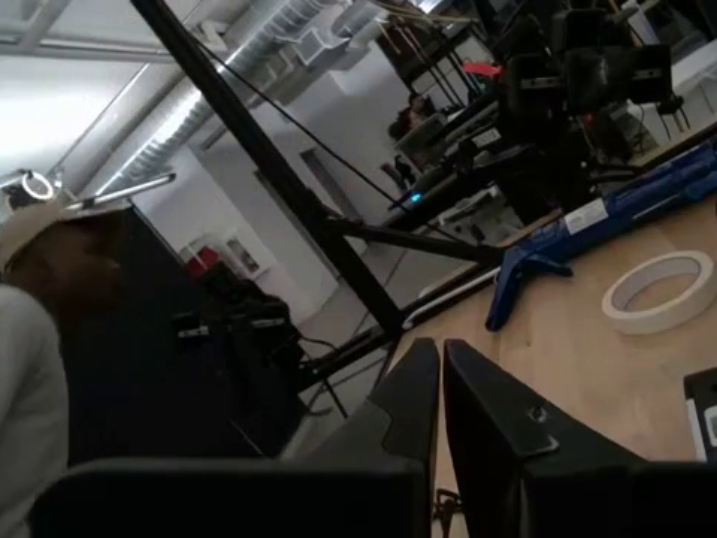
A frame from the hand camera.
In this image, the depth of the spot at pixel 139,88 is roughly 363.0 centimeters.
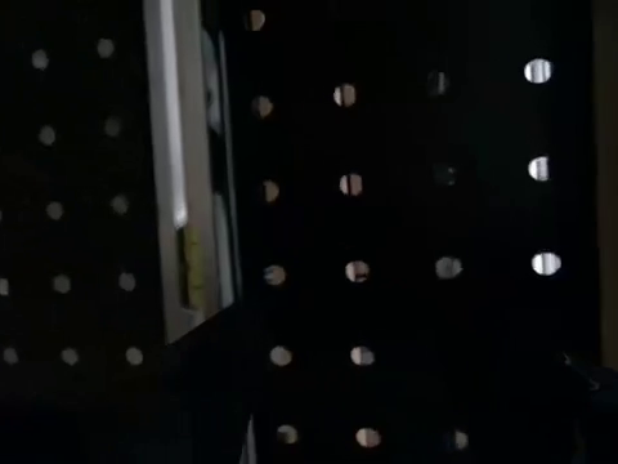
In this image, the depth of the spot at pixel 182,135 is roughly 16.0 centimeters.
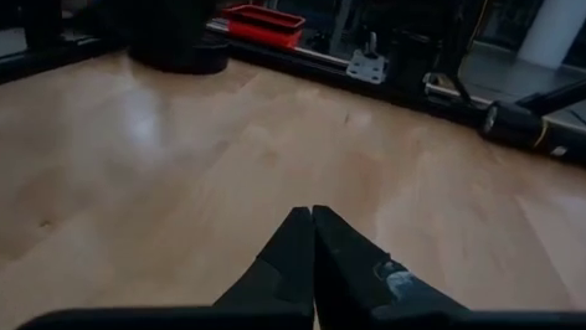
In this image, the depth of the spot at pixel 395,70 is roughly 55.2 centimeters.
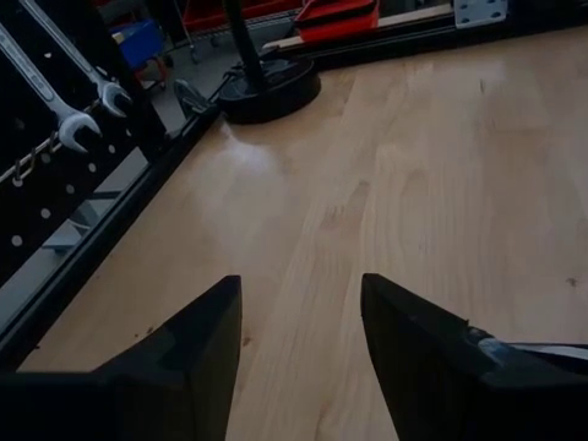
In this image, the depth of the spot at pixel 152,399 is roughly 4.3 centimeters.
